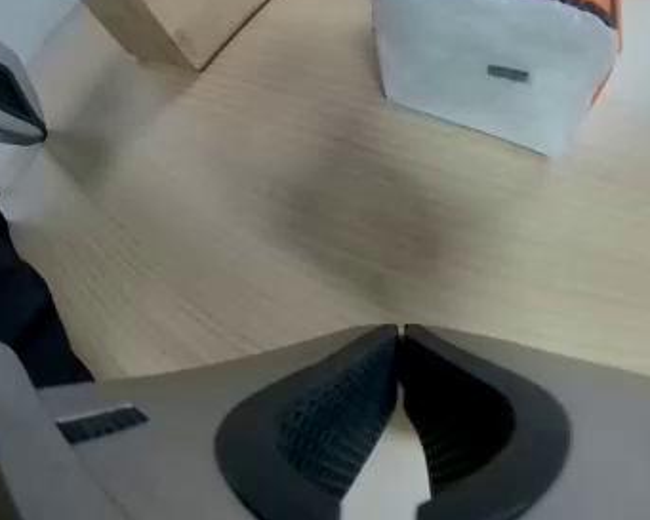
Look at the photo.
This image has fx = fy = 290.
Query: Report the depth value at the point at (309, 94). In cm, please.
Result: 13.7 centimeters
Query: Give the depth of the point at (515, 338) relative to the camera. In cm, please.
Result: 9.6 centimeters
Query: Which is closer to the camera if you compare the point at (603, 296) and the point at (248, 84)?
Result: the point at (603, 296)
